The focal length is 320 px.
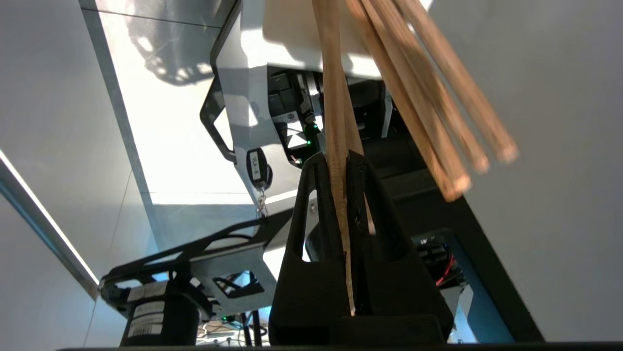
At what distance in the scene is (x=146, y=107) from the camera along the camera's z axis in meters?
0.815

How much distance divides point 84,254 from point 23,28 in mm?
374

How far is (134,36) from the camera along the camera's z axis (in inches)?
26.63

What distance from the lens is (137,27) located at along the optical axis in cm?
66.2

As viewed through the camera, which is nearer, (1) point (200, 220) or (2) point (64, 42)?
(2) point (64, 42)

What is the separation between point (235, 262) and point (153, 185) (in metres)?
0.786

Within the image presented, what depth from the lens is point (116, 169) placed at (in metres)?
0.741

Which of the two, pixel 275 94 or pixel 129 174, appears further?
pixel 129 174

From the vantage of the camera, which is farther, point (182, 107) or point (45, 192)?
point (182, 107)

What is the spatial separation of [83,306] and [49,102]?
363 mm

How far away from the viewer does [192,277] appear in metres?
0.404

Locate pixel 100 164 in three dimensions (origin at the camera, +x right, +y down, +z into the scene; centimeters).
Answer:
(-42.1, -3.4, 64.8)

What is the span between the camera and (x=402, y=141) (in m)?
0.460

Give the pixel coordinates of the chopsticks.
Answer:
(336, 97)

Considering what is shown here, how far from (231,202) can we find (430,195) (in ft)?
3.099

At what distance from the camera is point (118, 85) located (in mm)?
752

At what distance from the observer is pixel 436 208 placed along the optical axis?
0.347m

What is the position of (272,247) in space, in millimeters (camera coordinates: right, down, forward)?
(-40, 77, 368)
